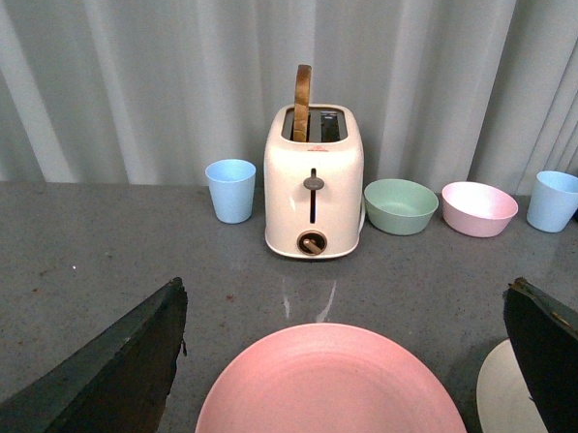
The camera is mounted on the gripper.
Determine, in the wrist camera frame, whether the TCP must shift up or down to point straight at the pink plate seen at x=323, y=380.

Down

tcp to the pink plate seen at x=323, y=380 along the approach axis, how far
No need to be exact.

18 cm

